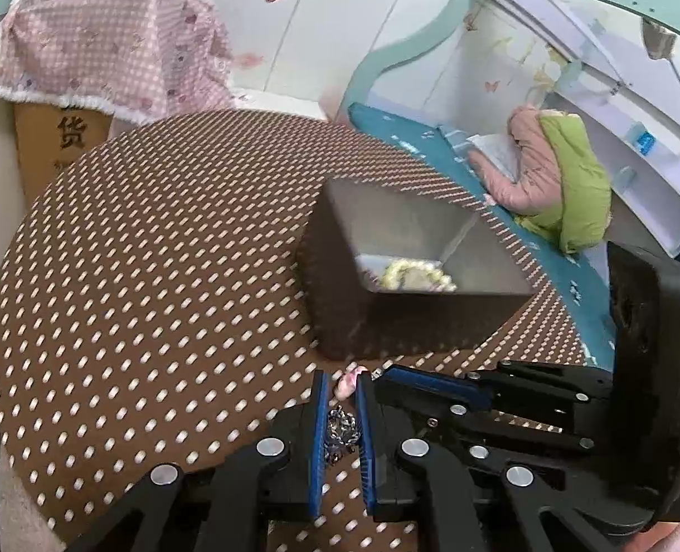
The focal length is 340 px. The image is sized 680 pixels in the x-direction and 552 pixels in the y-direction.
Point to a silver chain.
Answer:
[340, 431]

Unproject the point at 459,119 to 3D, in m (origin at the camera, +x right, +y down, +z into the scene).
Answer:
(0.657, -0.880, 1.686)

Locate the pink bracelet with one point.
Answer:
[349,382]

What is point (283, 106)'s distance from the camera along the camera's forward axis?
1334 millimetres

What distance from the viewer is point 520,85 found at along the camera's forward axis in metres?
1.537

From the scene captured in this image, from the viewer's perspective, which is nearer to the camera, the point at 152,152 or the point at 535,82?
the point at 152,152

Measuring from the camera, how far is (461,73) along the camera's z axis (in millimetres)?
1478

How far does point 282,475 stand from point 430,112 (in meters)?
1.888

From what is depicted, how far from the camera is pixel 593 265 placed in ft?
4.607

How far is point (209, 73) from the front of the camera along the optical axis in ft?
3.430

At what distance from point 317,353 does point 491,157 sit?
1.492m

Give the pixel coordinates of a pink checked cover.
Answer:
(117, 48)

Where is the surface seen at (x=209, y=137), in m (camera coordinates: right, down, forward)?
(-0.141, -0.152, 0.334)

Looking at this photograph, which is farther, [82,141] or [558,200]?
[558,200]

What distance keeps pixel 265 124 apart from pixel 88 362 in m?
0.354

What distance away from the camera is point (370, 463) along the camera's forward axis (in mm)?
72

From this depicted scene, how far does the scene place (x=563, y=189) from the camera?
1132mm

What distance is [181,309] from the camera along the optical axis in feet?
0.615

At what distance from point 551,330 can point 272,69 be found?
1.528 m

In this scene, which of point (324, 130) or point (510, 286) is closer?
point (510, 286)
